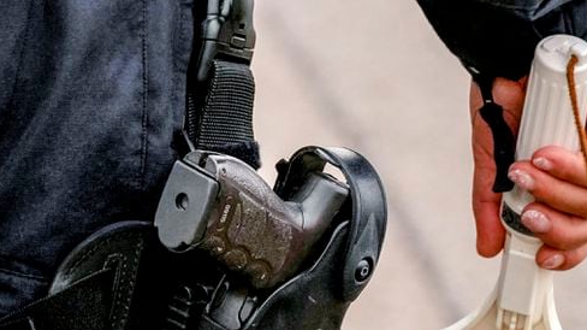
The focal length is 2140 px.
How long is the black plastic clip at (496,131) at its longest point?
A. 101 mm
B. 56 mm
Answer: B
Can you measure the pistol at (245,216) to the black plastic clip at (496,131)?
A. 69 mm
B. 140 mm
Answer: B
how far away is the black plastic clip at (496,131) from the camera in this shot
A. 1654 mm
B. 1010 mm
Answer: B
